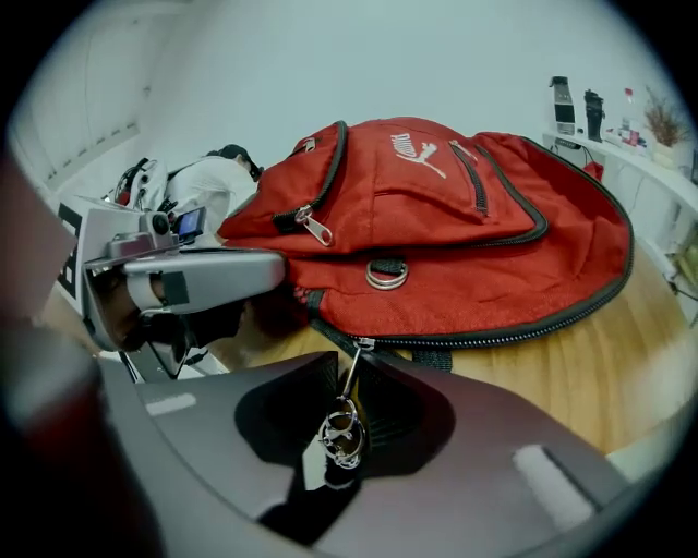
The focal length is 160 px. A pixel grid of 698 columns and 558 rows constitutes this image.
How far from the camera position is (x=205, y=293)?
8.0 centimetres

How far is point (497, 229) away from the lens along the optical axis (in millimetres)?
104

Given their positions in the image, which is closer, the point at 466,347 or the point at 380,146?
the point at 466,347

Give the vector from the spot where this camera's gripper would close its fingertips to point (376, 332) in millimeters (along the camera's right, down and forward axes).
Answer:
(28, -9, 13)

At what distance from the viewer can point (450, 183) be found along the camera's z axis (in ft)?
0.40

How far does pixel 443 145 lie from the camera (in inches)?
5.93

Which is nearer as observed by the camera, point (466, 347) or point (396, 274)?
point (466, 347)

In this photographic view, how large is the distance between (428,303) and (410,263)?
3.7cm

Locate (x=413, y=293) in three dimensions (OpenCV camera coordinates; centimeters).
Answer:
(4.8, 1.4, 11.7)

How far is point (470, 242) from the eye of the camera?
10.9cm

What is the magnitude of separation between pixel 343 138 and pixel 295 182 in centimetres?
8.3

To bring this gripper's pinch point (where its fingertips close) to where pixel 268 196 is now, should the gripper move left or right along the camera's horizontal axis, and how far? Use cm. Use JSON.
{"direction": "left", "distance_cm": 7.8}

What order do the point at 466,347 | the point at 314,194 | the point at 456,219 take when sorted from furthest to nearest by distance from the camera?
the point at 314,194 → the point at 456,219 → the point at 466,347

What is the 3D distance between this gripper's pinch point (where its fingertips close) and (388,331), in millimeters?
40

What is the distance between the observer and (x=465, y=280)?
11.1 cm

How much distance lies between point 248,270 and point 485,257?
17.2 centimetres

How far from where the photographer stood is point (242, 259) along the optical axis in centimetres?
8.8

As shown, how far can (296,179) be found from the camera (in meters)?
0.15

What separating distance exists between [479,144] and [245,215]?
34.3 cm

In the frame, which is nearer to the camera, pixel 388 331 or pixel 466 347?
pixel 466 347

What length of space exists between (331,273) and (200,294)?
0.310ft

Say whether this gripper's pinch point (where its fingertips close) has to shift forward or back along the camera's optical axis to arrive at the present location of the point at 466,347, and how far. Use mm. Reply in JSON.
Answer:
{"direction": "back", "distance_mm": 19}

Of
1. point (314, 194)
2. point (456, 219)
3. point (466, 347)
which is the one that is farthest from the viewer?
point (314, 194)

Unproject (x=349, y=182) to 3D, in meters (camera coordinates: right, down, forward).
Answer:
(0.000, -0.086, 0.141)

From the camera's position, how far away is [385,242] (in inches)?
4.61

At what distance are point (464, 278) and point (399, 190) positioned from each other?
0.276 feet

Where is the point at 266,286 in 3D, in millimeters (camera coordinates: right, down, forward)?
(-53, 7, 98)
